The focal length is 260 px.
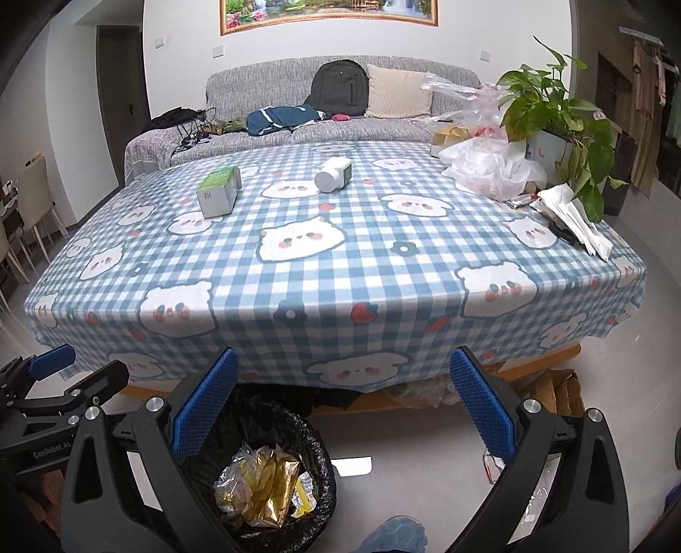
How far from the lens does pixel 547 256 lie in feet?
0.920

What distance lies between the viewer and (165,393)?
42.5cm

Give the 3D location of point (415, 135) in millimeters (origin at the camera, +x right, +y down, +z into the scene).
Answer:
(312, -652, 1054)

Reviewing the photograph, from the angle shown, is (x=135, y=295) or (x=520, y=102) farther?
(x=520, y=102)

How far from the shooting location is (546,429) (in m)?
0.050

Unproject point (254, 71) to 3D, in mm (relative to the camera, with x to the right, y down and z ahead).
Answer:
(-615, -1364, 1258)

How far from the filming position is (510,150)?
41.0 cm

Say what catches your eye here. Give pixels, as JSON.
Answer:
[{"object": "potted green plant", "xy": [549, 115]}]

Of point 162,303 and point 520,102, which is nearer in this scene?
point 162,303

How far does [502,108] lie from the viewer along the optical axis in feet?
1.199

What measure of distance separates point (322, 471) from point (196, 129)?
1750mm

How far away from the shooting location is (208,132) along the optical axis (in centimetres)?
124.4

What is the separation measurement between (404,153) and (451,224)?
34.4 centimetres

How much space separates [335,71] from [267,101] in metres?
0.467

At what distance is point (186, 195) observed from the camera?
0.440 metres

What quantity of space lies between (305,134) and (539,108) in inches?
37.64

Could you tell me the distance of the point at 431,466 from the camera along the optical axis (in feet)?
1.519

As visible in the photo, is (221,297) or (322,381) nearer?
(221,297)
